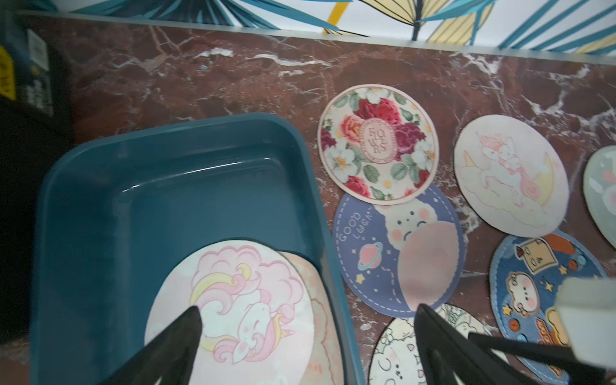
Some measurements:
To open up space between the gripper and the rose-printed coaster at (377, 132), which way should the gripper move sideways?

left

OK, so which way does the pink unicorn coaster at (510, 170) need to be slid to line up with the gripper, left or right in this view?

left

